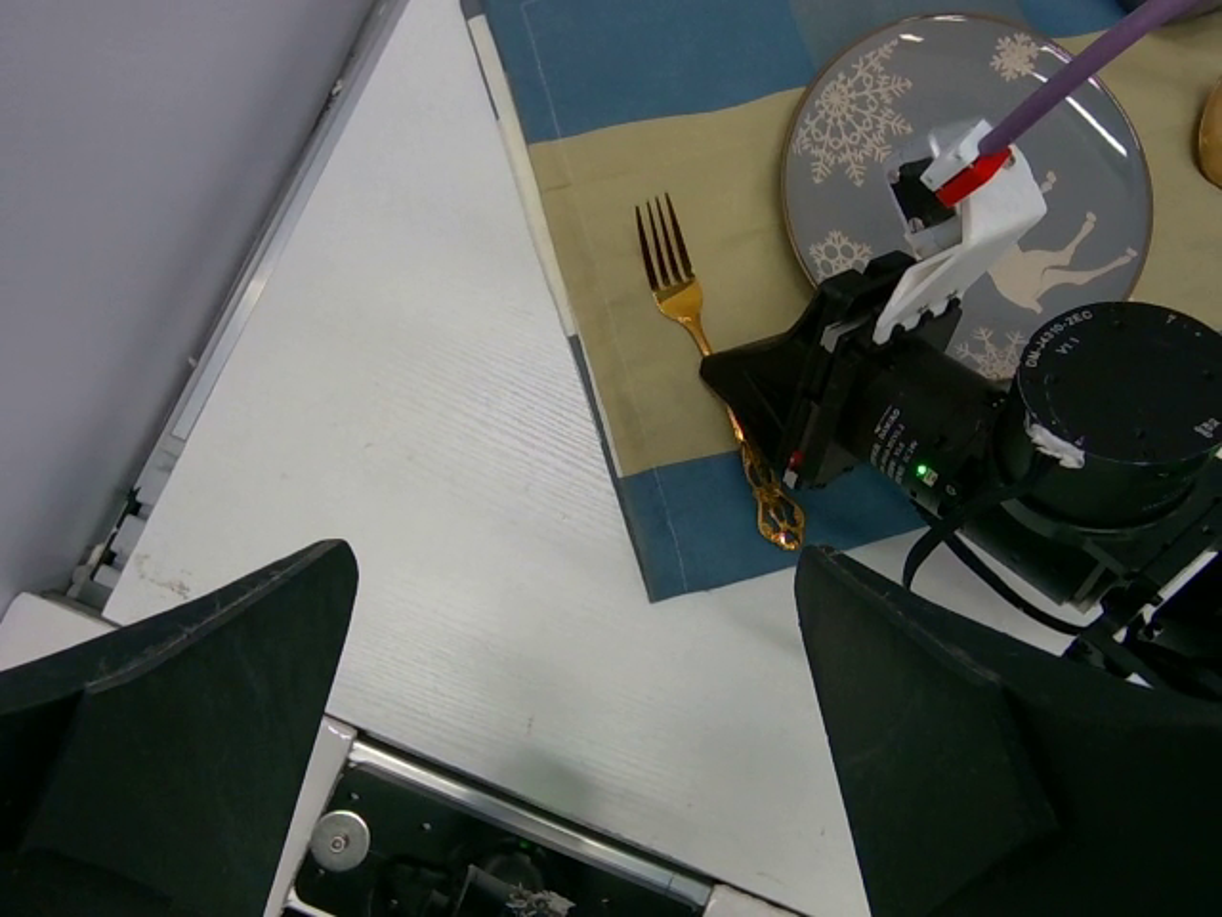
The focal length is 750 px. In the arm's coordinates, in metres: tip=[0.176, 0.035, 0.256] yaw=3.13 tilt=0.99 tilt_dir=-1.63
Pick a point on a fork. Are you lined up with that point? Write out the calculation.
Fork: at (669, 268)
Where the gripper would land if it went straight down: (563, 554)
Offset right in the picture ≈ 0.057 m
Offset up in the picture ≈ 0.157 m
Picture right, in the arm's axes = (cos(yaw), sin(yaw)) = (cos(3.13), sin(3.13)) = (-1.000, 0.012)
Picture up, in the arm's axes = (-sin(yaw), cos(yaw)) = (-0.012, -1.000)
Move = offset right · picture right + offset up · picture up = 0.057 · (-1.000, 0.012) + 0.157 · (-0.012, -1.000) = (-0.059, -0.156) m
Goal = tip + move = (0.176, 0.035) + (-0.059, -0.156) = (0.117, -0.121) m
Distance to move = √((-0.059)² + (-0.156)²) = 0.167 m
Lined up (within 0.02 m)? 0.167 ≥ 0.02, so no
